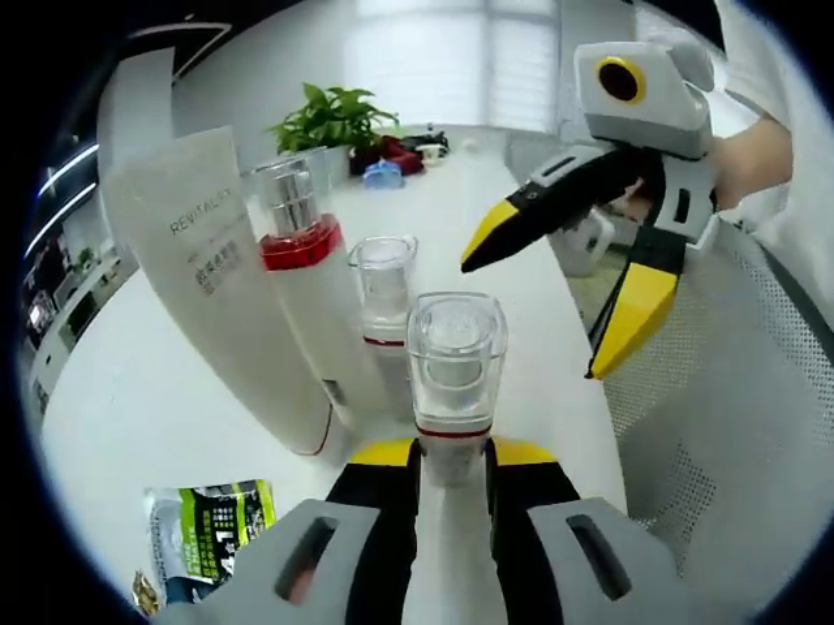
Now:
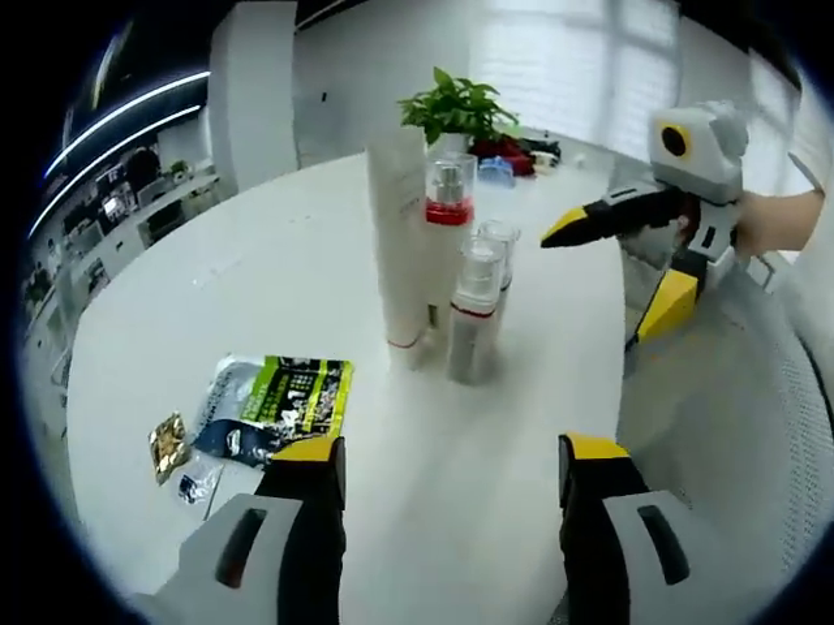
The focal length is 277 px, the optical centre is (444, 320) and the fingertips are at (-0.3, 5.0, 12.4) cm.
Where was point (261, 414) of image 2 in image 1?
[204, 567]
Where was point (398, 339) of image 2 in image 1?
[299, 446]
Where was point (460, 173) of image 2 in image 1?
[305, 179]
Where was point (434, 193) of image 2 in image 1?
[271, 223]
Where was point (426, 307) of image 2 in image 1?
[323, 385]
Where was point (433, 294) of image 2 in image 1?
[323, 365]
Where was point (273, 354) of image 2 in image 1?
[184, 487]
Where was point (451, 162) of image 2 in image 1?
[285, 165]
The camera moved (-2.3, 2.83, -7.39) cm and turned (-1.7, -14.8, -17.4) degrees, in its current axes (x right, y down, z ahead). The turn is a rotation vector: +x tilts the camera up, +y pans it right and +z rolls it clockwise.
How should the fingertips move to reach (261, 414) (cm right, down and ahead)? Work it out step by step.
Match in image 1: (204, 567)
Lens distortion: too large to triangulate
Depth ~ 18.8 cm
Right of the camera ~ -15.6 cm
Down from the camera ~ 8.0 cm
From the fingertips = (right, down, depth) - fingertips = (-15.6, 8.0, 18.8) - (-0.3, 5.0, 12.4) = (-15.3, 3.0, 6.4) cm
If I closed now, would that point be between the fingertips? no
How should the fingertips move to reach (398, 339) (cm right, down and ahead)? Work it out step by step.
Match in image 1: (299, 446)
Lens distortion: too large to triangulate
Depth ~ 21.3 cm
Right of the camera = (x - centre x) * depth / focal length = (398 - 444) * 21.3 / 277 = -3.5 cm
Down from the camera = (y - centre y) * depth / focal length = (339 - 320) * 21.3 / 277 = 1.5 cm
From the fingertips = (right, down, depth) - fingertips = (-3.5, 1.5, 21.3) - (-0.3, 5.0, 12.4) = (-3.2, -3.5, 8.9) cm
If I closed now, would that point be between the fingertips? no
